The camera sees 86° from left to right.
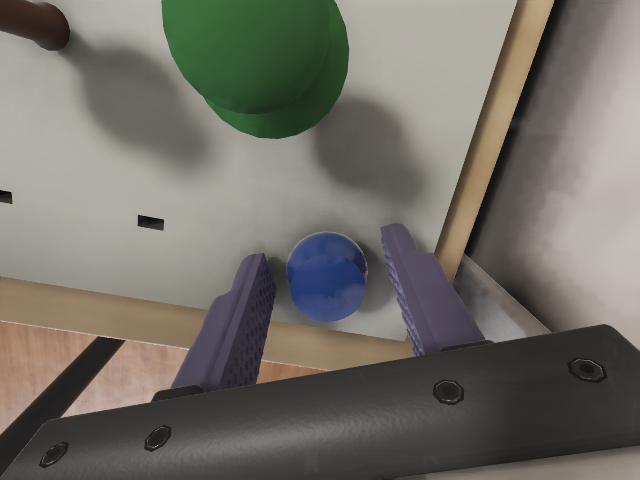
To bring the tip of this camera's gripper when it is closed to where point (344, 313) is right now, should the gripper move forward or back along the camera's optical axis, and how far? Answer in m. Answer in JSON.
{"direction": "back", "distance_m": 0.022}

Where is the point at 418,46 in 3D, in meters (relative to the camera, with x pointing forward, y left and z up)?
(0.133, -0.038, 0.074)

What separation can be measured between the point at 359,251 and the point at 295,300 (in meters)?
0.031

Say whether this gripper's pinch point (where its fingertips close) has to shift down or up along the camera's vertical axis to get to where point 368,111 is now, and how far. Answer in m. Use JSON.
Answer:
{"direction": "up", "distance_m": 0.061}

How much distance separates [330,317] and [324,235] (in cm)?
3.2

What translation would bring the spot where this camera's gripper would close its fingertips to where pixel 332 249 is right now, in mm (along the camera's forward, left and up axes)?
(-23, -2, 5)

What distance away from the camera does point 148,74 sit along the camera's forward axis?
5.30 inches

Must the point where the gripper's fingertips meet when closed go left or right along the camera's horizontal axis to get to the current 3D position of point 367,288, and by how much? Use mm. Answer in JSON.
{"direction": "right", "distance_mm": 20}

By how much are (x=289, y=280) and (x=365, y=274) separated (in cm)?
3.0

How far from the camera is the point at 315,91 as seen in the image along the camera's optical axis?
81mm

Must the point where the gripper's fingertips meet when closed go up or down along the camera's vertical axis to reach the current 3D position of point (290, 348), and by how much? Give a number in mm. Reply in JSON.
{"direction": "down", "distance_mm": 55}

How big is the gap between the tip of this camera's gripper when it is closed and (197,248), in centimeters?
6.0

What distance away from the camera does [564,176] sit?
16.4 cm

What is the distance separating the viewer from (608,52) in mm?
151

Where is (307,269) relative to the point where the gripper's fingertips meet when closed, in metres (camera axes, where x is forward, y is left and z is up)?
(-0.028, 0.007, -0.002)

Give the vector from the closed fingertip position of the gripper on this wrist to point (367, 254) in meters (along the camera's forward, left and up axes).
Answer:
(0.009, -0.020, 0.002)

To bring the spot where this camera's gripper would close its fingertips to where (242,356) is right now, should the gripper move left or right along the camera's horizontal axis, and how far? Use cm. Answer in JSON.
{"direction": "left", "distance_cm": 2.6}

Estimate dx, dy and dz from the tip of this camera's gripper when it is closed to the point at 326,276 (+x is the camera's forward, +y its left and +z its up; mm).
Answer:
(-29, 0, -5)

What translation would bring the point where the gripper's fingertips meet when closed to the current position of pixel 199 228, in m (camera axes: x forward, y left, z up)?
(0.003, 0.057, 0.014)

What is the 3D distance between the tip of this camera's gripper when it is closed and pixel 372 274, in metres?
0.027
